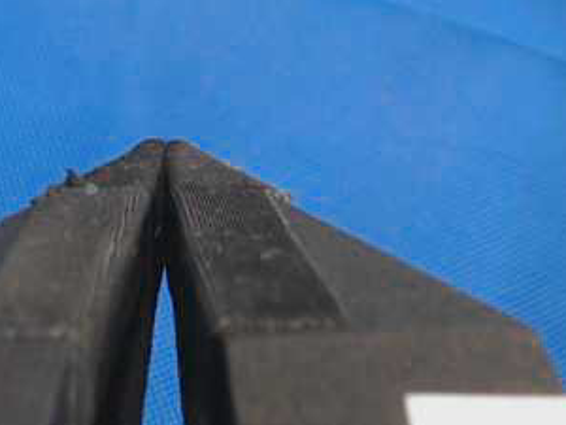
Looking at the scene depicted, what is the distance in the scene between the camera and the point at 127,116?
0.822 feet

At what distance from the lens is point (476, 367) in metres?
0.075

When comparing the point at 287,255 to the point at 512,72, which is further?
the point at 512,72

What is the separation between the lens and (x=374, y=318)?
8.2 cm

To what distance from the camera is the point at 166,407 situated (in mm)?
216

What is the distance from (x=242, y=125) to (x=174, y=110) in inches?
0.58

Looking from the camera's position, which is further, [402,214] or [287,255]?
[402,214]

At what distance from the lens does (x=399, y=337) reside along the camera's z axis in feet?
0.256

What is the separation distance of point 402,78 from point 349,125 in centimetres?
1.9

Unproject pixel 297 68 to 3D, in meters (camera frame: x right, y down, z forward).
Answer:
(0.003, -0.031, 0.264)

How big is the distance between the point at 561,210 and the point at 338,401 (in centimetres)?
19.0

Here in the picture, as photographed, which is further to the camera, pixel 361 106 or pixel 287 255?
pixel 361 106

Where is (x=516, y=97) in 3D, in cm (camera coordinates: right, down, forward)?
(5.1, -2.5, 26.9)

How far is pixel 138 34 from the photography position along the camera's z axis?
0.864 ft

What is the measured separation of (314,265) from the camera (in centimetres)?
9.6

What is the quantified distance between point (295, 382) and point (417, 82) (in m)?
0.200

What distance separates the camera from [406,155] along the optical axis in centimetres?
25.5

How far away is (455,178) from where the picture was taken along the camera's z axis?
25.4 centimetres

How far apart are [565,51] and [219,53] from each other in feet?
0.259

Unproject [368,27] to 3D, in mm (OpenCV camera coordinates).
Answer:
(19, -42, 274)
